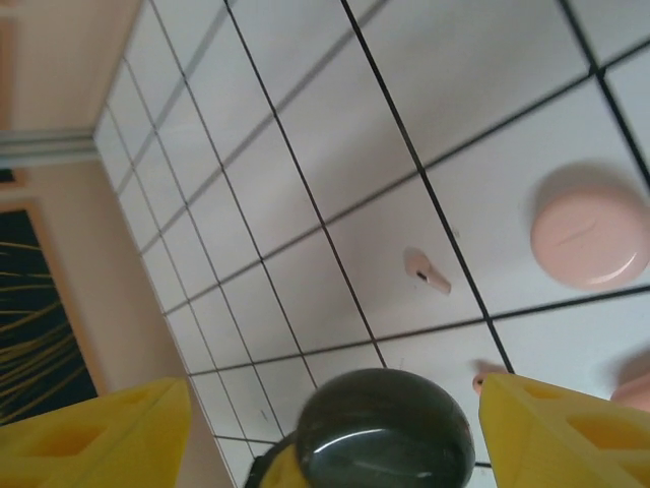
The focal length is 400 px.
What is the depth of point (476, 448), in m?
0.277
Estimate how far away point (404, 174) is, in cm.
25.9
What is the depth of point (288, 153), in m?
0.328
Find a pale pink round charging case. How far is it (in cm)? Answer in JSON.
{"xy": [590, 236], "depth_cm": 17.8}
